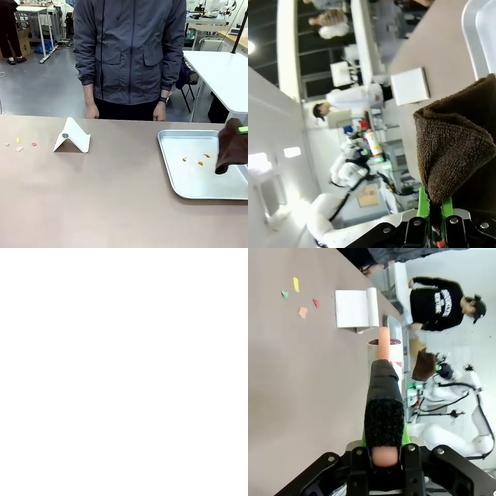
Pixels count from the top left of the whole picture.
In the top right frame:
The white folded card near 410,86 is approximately 4.7 in in width.
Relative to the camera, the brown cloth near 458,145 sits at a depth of 4.5 in.
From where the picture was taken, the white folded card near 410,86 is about 25.0 in away.
